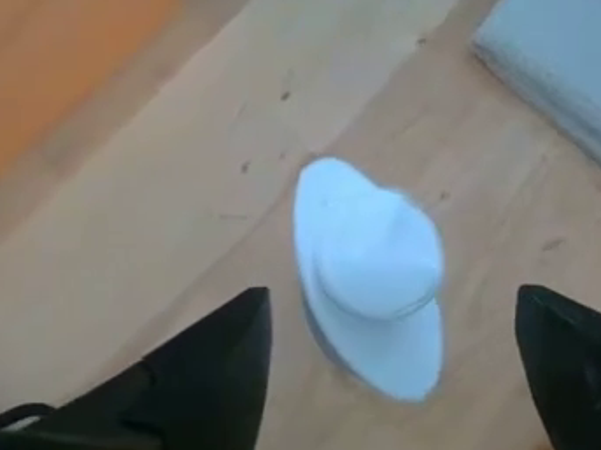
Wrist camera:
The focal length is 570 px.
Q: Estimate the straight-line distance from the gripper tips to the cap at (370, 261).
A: 1.0 centimeters
